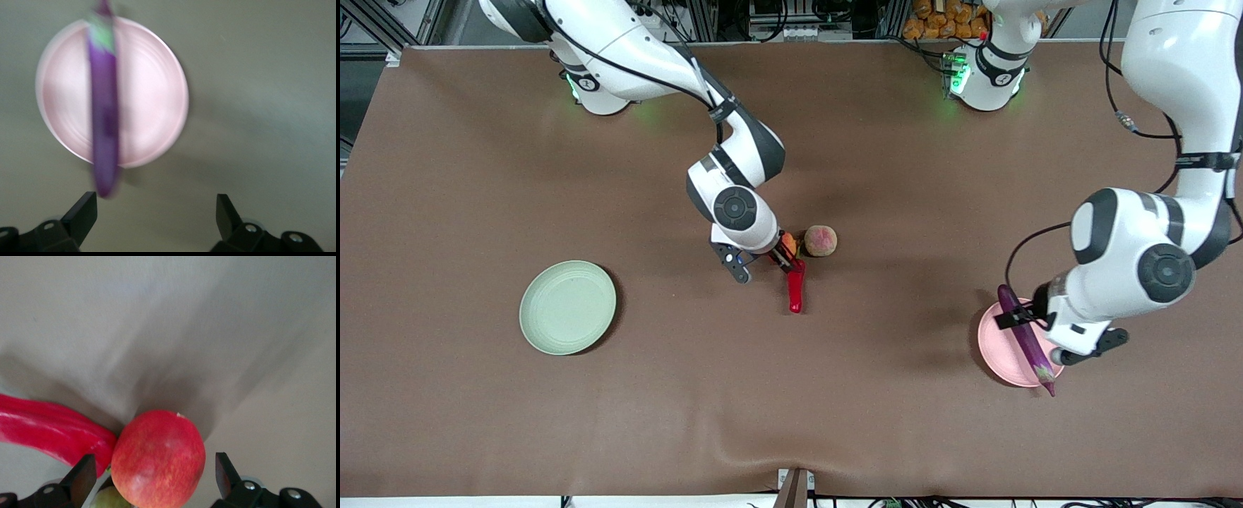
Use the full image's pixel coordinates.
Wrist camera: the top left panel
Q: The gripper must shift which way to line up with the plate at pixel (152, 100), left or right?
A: Left.
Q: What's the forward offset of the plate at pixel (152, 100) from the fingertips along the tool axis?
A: Around 13.5 centimeters.
